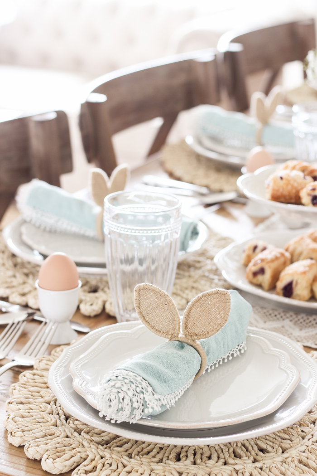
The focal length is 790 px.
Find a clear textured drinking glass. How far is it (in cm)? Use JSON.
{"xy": [140, 245], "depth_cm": 89.2}
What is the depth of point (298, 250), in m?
0.982
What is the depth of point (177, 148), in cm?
151.4
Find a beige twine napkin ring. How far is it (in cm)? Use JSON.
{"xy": [193, 316], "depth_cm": 74.5}
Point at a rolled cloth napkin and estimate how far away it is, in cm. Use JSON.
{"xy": [73, 212], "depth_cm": 107.5}
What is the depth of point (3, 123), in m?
1.230
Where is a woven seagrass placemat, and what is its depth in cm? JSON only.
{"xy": [198, 169], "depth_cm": 140.2}
